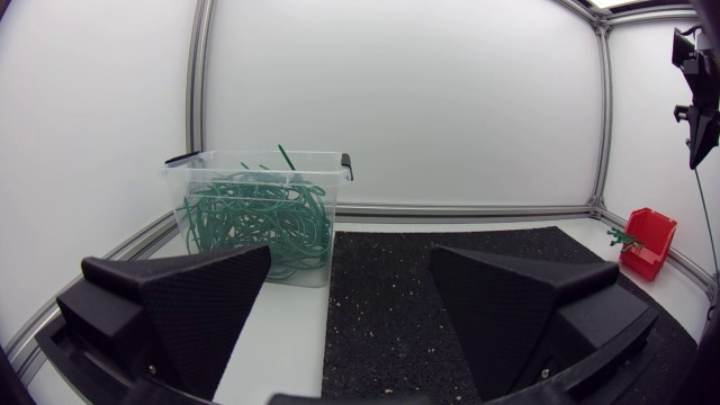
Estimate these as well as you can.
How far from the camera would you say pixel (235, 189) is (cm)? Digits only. 29.6
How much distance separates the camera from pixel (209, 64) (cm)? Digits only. 54.6
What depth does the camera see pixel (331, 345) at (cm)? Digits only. 23.2
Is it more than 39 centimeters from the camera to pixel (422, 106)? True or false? True.
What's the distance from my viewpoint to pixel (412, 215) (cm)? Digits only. 61.4
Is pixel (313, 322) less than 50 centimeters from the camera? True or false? True.
